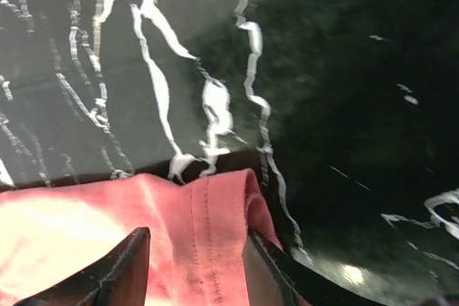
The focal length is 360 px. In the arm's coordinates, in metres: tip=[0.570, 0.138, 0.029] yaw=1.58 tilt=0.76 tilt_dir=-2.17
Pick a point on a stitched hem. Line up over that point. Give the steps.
Stitched hem: at (205, 241)
Spot straight below the gripper: (197, 234)
Gap right in the image: about 0.004 m
Gap up in the image: about -0.002 m
Image right, in the arm's axes = (cos(yaw), sin(yaw)) = (cos(1.58), sin(1.58)) = (-0.009, 1.000)
Image up, in the arm's axes = (-sin(yaw), cos(yaw)) = (-1.000, -0.009)
Move = gap right * image right + gap up * image up = 0.004 * (-0.009, 1.000) + (-0.002) * (-1.000, -0.009) = (0.002, 0.004) m
Target = tip + move = (0.570, 0.138) + (0.002, 0.004) = (0.572, 0.142) m
Length of the move = sqrt(0.002^2 + 0.004^2) = 0.004 m
Lined up already (within 0.02 m)? 0.004 < 0.02, so yes
